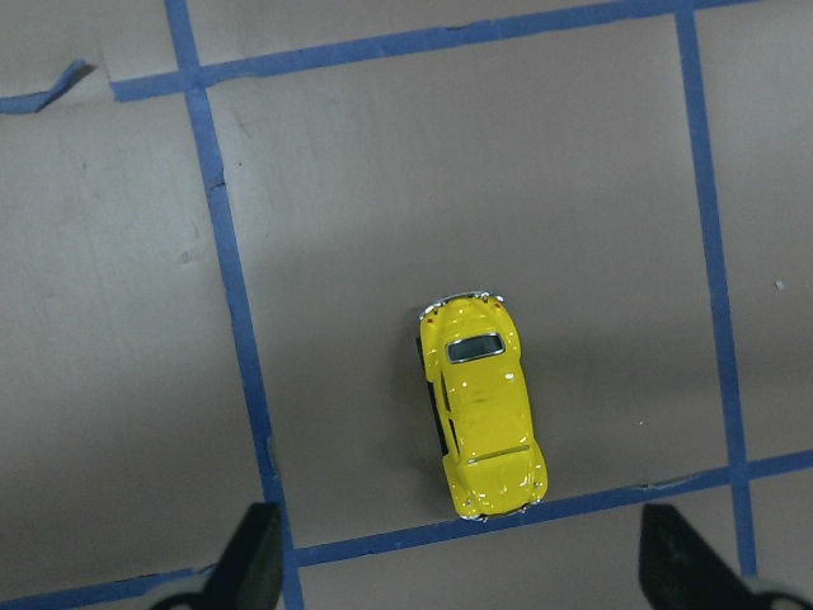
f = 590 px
Prompt: sideways move needed to align with the car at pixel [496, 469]?
Response: 27 millimetres right.

Prompt: Question for the scene: gripper goes 300 millimetres ahead in its facing direction — is the car still beyond it?
Response: No.

